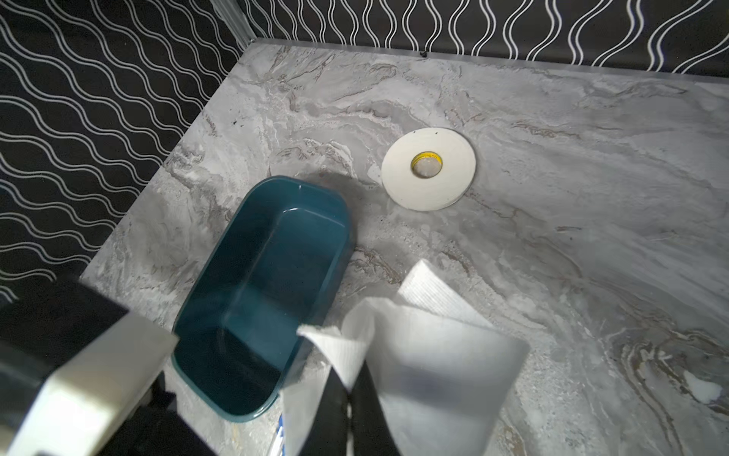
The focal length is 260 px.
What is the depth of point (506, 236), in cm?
29.2
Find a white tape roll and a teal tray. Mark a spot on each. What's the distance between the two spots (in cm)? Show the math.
White tape roll: at (439, 146), depth: about 35.1 cm
Teal tray: at (269, 281), depth: about 36.0 cm
Difference in the image plane: about 29.3 cm
Depth difference = 36.0 - 35.1 = 0.9 cm
Straight-line distance = sqrt(difference in the image plane^2 + depth difference^2) = sqrt(29.3^2 + 0.9^2) = 29.3 cm
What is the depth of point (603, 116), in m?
0.310
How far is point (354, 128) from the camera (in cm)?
42.4
